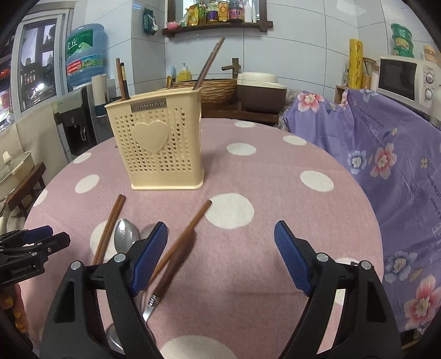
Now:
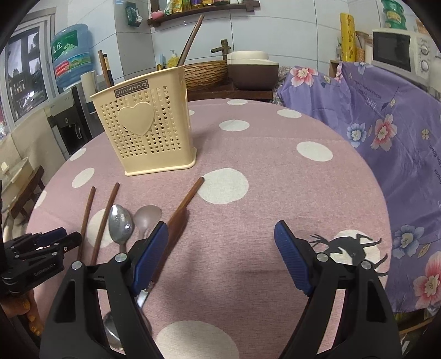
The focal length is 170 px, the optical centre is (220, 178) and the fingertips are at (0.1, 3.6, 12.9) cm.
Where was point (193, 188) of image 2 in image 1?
[201, 211]
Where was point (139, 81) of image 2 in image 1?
[157, 99]
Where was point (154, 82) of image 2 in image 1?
[172, 103]
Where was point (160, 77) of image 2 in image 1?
[178, 98]
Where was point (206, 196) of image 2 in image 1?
[213, 219]
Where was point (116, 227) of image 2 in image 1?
[122, 242]
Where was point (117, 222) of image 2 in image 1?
[123, 236]
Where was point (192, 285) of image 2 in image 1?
[197, 303]
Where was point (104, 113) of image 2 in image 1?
[118, 126]
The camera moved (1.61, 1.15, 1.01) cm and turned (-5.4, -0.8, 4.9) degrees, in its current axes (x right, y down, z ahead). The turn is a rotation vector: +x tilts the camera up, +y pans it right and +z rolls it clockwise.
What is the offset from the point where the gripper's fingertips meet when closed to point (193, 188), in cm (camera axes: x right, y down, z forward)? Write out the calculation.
Same point in image 1: (201, 211)
Lens distortion: small
With the camera's turn undone = (201, 211) rotated by (5.4, 0.8, -4.9) degrees = (206, 196)
Shift in x = 206 − 193 = 13 px
Pixels from centre = 206 − 220 = -14 px
Depth = (focal length × move right − pixels from centre × move ahead) ÷ shift = (170 × 1.61 − (-14) × 1.01) ÷ 13 = (273.7 − (-14.14)) ÷ 13 = 287.84 ÷ 13 = 22.1 cm
Right of the camera = (x − centre x) × depth ÷ focal length = (193 − 220) × 22.1 ÷ 170 = -3.5 cm
Down from the camera = (y − centre y) × depth ÷ focal length = (188 − 178) × 22.1 ÷ 170 = 1.3 cm
From the fingertips = (right, down, depth) − fingertips = (-3.5, 1.3, 22.1) − (0.1, 3.6, 12.9) = (-3.6, -2.3, 9.2) cm
Is that point where the fingertips would close? no
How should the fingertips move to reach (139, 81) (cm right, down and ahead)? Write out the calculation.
Same point in image 1: (157, 99)
Lens distortion: too large to triangulate
Depth by eye ≈ 17.3 cm
Right of the camera ≈ -10.5 cm
Down from the camera ≈ -12.4 cm
From the fingertips = (right, down, depth) − fingertips = (-10.5, -12.4, 17.3) − (0.1, 3.6, 12.9) = (-10.6, -16.0, 4.4) cm
Is that point where the fingertips would close? no
